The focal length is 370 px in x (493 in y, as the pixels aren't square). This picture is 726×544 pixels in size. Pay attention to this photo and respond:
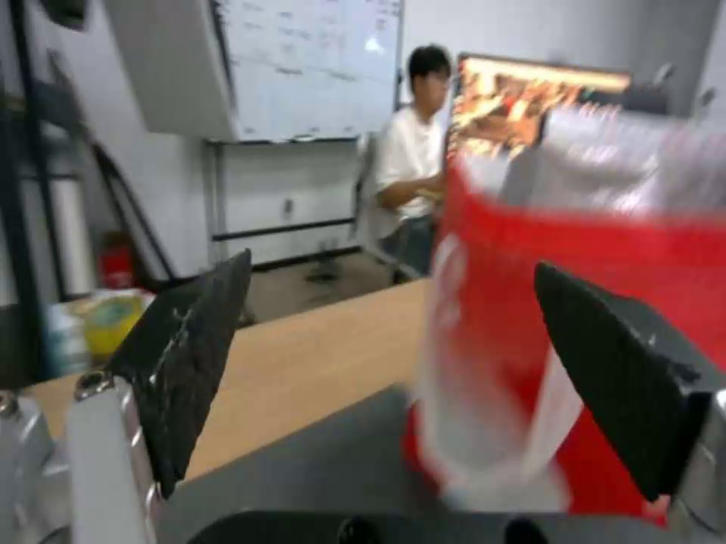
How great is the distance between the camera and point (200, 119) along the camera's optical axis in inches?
60.90

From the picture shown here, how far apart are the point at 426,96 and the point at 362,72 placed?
132.6cm

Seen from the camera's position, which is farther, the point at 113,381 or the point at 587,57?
the point at 587,57

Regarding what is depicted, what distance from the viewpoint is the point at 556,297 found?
0.112 meters

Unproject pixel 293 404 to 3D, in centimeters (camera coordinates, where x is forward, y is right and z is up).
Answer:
(50.9, -9.6, -13.6)

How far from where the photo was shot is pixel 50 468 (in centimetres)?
7.1

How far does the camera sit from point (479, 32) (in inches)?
143.66

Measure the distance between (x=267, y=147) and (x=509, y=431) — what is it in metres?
2.993

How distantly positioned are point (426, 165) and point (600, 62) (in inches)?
157.61

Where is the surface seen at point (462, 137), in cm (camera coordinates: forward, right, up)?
(144.9, 39.3, 40.4)

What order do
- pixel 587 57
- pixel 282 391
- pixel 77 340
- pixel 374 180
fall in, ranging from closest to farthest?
pixel 282 391
pixel 77 340
pixel 374 180
pixel 587 57

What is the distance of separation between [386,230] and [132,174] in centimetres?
174.4

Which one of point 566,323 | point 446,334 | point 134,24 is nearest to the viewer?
point 566,323

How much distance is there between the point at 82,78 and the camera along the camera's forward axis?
216.6 cm

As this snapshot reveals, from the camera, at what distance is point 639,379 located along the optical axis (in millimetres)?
81

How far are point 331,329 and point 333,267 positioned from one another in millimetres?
2651

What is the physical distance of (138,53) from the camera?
4.795 feet

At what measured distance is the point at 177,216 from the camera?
2.684 metres

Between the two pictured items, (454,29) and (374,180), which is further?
(454,29)

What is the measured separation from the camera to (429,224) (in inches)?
82.27

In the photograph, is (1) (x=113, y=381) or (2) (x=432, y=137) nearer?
(1) (x=113, y=381)

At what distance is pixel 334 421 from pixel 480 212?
323 millimetres

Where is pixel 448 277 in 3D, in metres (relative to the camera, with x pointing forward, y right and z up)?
(0.249, 0.058, -0.002)
